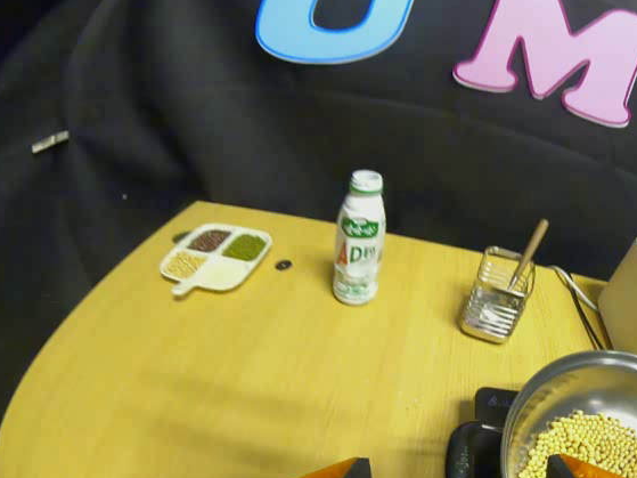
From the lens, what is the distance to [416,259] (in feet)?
1.994

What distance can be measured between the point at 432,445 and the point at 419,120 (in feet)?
1.963

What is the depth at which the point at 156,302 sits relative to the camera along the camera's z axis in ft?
1.688

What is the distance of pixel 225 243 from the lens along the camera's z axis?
0.617 meters

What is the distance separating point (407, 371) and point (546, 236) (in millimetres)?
490

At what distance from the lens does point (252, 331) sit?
0.464 metres

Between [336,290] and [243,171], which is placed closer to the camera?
[336,290]

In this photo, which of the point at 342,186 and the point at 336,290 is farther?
the point at 342,186

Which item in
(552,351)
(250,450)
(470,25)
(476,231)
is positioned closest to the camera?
(250,450)

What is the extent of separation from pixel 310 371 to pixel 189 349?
16.5 cm

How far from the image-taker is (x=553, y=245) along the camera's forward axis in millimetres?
656

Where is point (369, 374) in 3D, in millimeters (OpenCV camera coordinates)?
(52, 176, 392)

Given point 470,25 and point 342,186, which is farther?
point 342,186

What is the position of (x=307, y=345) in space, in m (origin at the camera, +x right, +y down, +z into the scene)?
(-0.019, 0.146, 0.441)

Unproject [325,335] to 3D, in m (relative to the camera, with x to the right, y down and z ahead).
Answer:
(0.005, 0.138, 0.454)

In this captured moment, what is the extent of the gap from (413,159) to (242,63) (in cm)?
42.0

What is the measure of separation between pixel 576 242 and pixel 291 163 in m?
0.634

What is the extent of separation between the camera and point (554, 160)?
579mm

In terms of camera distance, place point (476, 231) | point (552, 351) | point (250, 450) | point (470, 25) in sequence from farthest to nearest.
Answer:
point (476, 231), point (470, 25), point (552, 351), point (250, 450)

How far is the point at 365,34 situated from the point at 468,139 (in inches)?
12.01

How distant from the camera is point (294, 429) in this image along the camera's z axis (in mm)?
330

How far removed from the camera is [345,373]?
0.396 m

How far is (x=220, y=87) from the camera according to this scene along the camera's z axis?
68.1cm
